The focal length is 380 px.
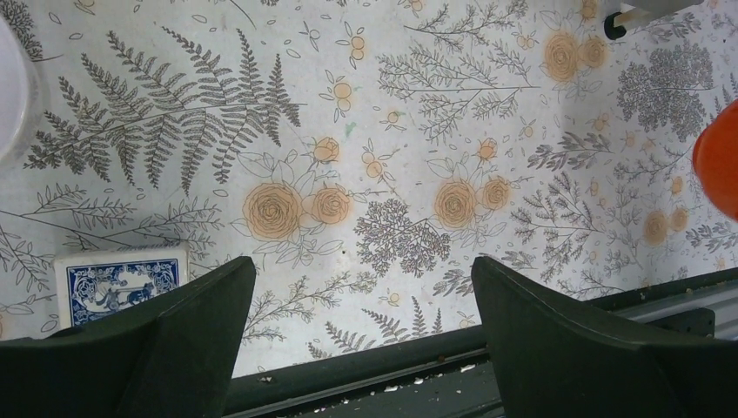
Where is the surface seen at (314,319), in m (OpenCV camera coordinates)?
(-0.041, 0.078, 0.274)

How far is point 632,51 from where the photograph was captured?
14.49 inches

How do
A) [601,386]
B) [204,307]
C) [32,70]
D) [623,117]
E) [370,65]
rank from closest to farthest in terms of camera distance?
[601,386] < [204,307] < [32,70] < [370,65] < [623,117]

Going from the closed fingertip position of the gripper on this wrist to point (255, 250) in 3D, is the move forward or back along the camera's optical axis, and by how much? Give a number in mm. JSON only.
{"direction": "forward", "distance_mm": 106}

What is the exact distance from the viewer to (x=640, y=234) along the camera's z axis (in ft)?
1.30

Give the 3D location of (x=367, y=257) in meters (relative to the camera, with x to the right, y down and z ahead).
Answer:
(-0.002, 0.033, 0.285)

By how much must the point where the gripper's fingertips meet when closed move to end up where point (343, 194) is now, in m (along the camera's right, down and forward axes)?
(-0.018, -0.032, 0.125)

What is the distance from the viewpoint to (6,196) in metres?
0.20

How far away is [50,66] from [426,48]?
0.24 m

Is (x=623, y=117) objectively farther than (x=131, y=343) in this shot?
Yes

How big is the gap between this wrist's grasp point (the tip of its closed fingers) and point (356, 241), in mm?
132

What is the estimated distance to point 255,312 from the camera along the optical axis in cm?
25.8

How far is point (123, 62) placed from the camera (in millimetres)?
218

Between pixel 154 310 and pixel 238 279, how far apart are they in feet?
0.14

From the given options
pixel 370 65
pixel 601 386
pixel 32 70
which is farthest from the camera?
pixel 370 65

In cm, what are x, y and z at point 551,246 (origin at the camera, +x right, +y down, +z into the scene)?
(17.0, 3.2, 35.2)

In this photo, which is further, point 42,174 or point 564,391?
point 42,174

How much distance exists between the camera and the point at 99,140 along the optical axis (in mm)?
217

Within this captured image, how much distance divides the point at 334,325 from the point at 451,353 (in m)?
0.11

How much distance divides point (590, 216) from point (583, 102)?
11.0 centimetres

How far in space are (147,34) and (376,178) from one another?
17.1 cm

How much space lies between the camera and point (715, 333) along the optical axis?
461 mm

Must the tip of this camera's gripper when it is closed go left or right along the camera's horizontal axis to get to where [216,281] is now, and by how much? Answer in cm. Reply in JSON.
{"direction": "left", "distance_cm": 4.4}

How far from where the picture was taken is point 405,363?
1.013ft

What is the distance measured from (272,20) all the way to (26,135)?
0.16 meters

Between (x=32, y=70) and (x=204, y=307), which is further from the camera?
(x=32, y=70)

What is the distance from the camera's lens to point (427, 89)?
0.29m
